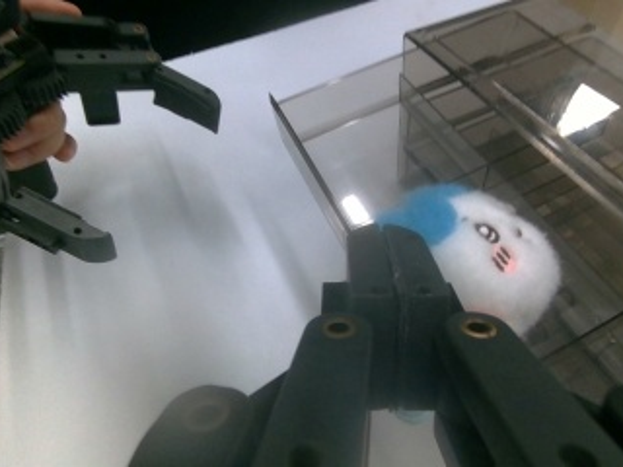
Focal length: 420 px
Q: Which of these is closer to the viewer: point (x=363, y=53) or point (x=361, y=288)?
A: Point (x=361, y=288)
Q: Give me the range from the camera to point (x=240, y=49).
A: 40.9cm
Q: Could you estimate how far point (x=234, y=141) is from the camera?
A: 32.9cm
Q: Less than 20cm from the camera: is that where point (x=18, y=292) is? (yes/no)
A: No
